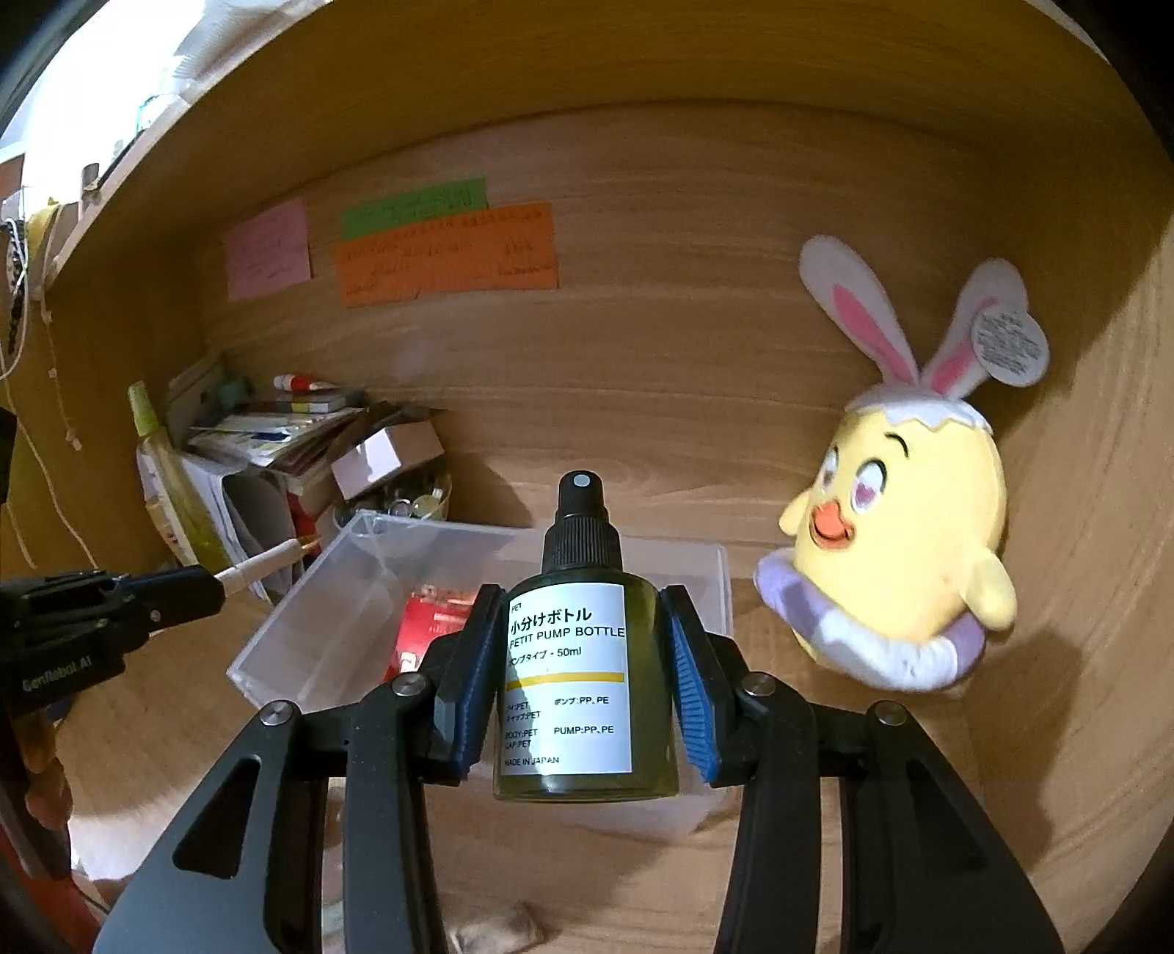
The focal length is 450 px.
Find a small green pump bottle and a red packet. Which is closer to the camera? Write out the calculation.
Small green pump bottle: at (585, 704), depth ≈ 8.1 cm
Red packet: at (434, 610), depth ≈ 28.5 cm
Depths: 8.1 < 28.5
Closer to the camera: small green pump bottle
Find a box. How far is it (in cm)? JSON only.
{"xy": [397, 448], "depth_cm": 32.9}
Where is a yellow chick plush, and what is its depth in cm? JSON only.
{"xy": [890, 584], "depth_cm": 18.7}
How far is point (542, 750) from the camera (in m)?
0.077
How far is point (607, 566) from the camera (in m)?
0.115
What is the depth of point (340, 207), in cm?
29.7
